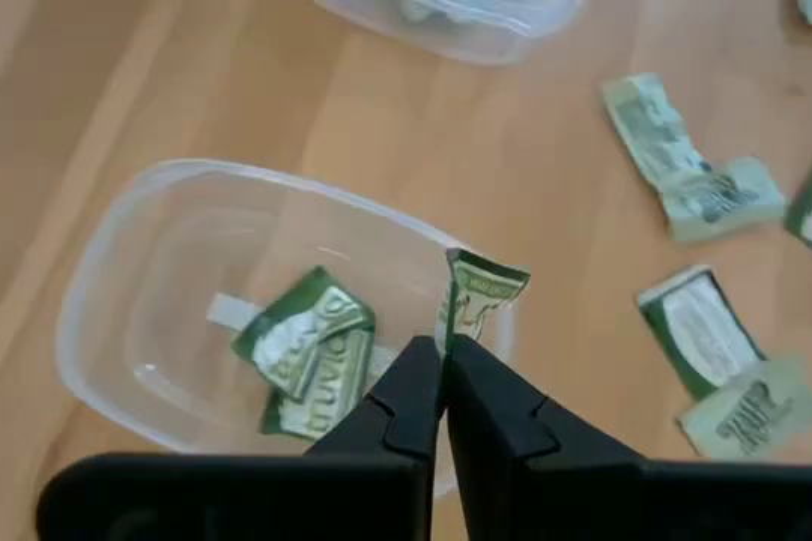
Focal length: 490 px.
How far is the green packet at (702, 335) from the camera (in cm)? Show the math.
True span ≈ 5.1 cm
Edges: (668, 280), (729, 378)
Apparent span = sqrt((729 - 668)^2 + (378 - 280)^2) = 115 px
Depth = focal length * true span / apparent span = 490 * 5.1 / 115 = 21.7 cm
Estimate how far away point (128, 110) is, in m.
0.218
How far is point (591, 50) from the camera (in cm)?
24.9
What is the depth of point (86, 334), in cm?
19.4
